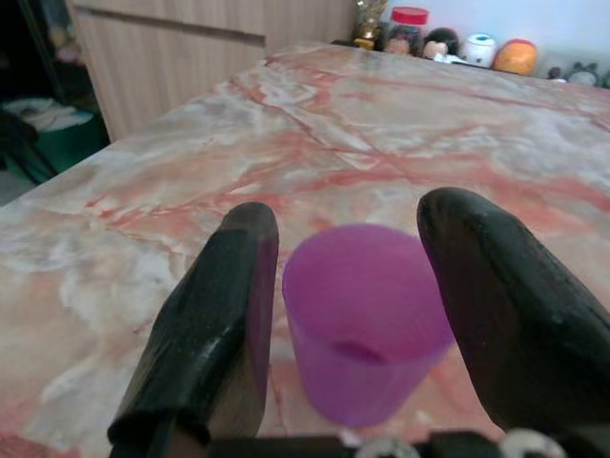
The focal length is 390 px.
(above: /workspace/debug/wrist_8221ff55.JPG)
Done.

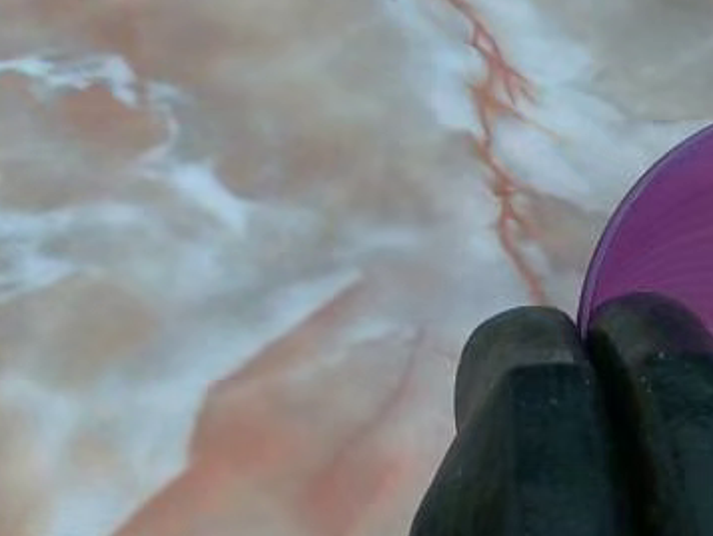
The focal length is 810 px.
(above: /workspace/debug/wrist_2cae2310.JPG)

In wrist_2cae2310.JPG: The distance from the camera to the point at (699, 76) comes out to 29.0cm.
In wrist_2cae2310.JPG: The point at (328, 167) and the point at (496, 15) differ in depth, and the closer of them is the point at (328, 167).
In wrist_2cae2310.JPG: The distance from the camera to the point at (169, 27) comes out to 28.3cm.
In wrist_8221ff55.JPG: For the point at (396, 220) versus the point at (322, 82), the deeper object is the point at (322, 82).
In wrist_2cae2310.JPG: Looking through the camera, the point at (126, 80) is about 26.4cm away.
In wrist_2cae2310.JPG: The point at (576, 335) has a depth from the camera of 9.0cm.
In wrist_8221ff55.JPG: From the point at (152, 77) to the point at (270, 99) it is 61.8cm.
